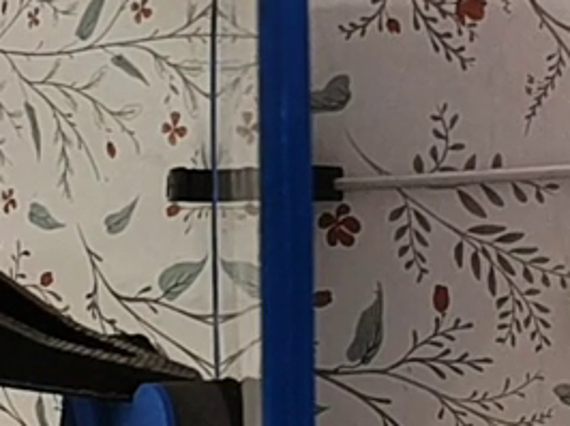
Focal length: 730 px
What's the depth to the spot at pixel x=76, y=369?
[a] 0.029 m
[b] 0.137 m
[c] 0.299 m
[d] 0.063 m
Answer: [b] 0.137 m
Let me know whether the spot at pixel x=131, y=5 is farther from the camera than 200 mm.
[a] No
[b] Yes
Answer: [b] Yes
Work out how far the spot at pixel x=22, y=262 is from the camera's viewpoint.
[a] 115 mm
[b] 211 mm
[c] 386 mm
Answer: [c] 386 mm
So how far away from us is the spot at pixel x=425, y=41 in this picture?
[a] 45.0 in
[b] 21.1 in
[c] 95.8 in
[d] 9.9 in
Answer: [d] 9.9 in
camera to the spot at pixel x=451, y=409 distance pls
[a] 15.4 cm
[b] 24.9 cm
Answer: [b] 24.9 cm
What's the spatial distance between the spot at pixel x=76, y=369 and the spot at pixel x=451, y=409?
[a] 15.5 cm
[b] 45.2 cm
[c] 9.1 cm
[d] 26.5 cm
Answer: [a] 15.5 cm
